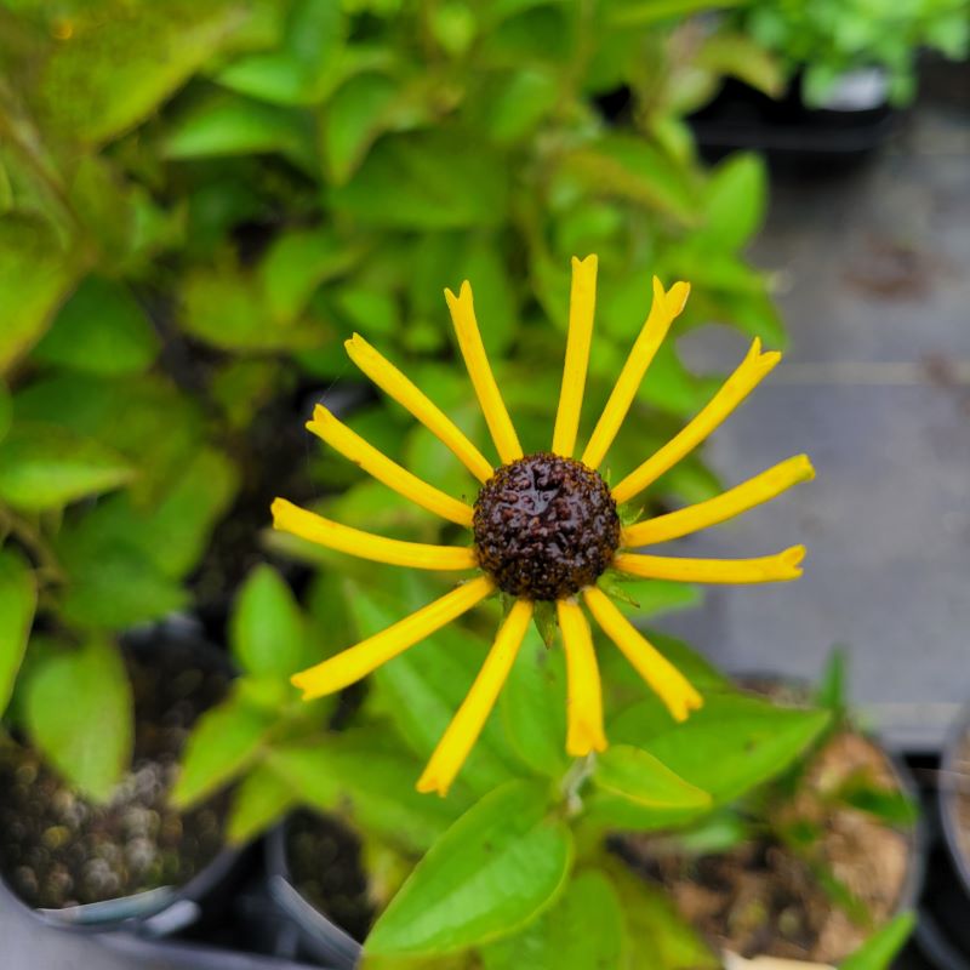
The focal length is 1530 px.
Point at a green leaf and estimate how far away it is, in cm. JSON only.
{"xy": [722, 740], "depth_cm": 20.4}
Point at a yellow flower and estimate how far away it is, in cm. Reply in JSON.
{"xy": [542, 525], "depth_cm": 16.6}
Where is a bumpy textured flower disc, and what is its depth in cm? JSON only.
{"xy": [545, 526], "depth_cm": 16.6}
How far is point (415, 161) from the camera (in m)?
0.289
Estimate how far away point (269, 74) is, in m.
0.273
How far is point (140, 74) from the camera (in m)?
0.249
